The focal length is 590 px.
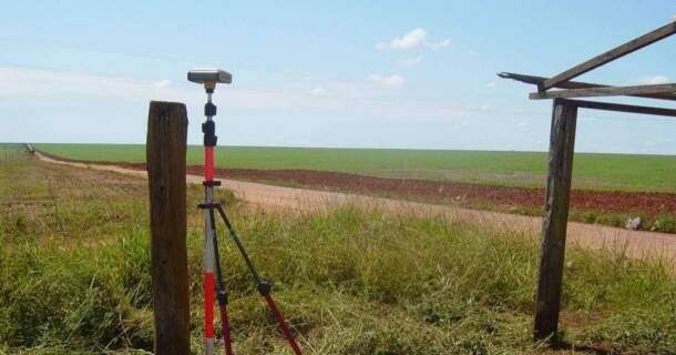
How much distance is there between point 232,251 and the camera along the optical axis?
666cm

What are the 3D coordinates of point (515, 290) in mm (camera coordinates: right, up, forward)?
(2002, -1266, 6684)

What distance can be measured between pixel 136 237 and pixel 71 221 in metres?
6.81

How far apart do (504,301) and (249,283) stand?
2.79m

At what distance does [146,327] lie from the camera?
5.12 meters

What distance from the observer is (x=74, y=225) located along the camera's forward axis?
38.8 feet

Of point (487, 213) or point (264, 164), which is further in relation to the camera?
point (264, 164)

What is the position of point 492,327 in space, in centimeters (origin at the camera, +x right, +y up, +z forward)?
(146, -141, 559)

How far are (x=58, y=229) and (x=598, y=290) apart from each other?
9195mm

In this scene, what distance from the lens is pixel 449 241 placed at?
8039 millimetres

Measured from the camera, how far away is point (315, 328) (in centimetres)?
540

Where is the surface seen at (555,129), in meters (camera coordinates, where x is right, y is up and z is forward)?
(1.96, 0.43, 5.34)

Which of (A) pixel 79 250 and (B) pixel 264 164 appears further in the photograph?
(B) pixel 264 164

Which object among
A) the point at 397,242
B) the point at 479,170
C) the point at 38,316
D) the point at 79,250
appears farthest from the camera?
the point at 479,170

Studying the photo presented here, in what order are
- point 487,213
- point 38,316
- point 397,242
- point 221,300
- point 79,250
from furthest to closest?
point 487,213 > point 397,242 > point 79,250 > point 38,316 > point 221,300

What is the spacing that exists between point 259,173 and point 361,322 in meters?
34.3

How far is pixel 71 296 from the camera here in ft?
17.4

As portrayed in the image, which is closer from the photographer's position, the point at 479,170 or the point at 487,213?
the point at 487,213

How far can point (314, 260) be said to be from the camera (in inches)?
269

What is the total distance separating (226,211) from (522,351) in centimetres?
808

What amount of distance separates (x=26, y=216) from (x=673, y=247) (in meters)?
12.9

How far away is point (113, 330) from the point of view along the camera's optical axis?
5.12 m

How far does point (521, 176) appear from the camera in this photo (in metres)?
42.9
